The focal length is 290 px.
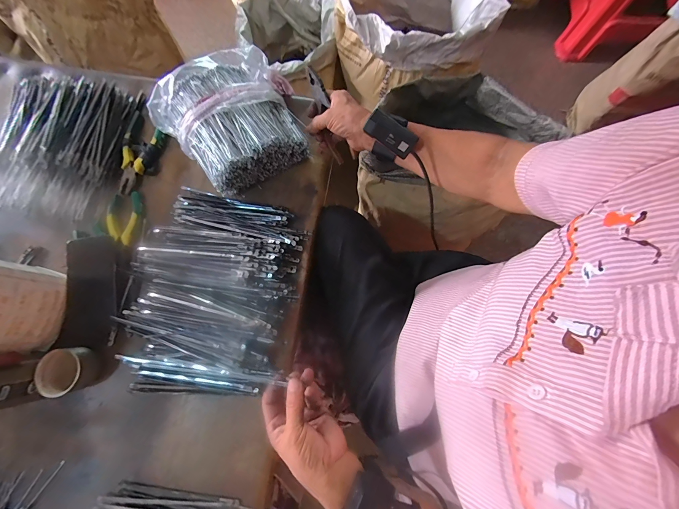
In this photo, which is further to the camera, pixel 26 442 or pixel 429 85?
pixel 429 85

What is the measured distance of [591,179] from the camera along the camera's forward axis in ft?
0.795

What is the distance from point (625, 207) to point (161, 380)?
0.563 meters

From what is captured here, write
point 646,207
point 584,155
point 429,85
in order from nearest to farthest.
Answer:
point 646,207 < point 584,155 < point 429,85

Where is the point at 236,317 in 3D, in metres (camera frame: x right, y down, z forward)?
(-0.150, 0.091, 0.425)

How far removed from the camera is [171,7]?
144.0 cm

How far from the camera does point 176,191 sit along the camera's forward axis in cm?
51.8

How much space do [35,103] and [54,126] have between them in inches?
3.29

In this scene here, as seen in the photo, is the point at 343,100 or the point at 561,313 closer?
the point at 561,313

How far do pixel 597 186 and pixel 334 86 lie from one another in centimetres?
83.3

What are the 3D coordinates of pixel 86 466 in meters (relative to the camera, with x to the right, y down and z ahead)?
(-0.368, 0.308, 0.427)

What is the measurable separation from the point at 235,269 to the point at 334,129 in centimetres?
25.8

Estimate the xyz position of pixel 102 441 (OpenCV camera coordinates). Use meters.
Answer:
(-0.353, 0.278, 0.436)

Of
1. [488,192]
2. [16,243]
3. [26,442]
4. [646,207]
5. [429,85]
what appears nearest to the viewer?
[646,207]

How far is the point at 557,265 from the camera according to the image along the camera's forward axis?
23.6 centimetres

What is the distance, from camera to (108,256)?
47.8 cm

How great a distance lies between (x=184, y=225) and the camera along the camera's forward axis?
1.585 ft

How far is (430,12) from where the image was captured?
2.925 feet

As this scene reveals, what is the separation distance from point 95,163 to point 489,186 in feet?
2.081

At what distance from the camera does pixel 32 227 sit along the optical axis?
0.510 m

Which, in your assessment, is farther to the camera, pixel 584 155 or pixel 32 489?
pixel 32 489

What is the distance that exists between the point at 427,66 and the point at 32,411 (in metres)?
0.980

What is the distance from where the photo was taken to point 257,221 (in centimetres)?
48.1
